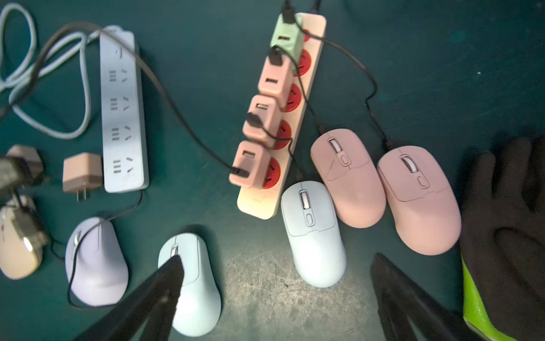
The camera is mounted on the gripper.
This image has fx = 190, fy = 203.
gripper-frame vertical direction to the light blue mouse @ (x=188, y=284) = down
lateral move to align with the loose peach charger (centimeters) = 27.7 left
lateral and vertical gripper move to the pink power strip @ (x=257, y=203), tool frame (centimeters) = 2.3 left, then 5.5 down
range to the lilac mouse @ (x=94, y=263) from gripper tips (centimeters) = 28.0
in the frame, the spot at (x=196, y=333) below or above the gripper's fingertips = below
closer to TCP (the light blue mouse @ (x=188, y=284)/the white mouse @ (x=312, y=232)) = white mouse
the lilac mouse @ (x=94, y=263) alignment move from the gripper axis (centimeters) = 22.9 left, then 12.6 down
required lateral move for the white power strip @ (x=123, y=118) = left
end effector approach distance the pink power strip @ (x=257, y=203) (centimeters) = 12.0
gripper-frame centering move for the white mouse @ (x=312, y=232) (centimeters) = 3.7 right, then 6.8 down
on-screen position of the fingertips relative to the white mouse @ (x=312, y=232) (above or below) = below
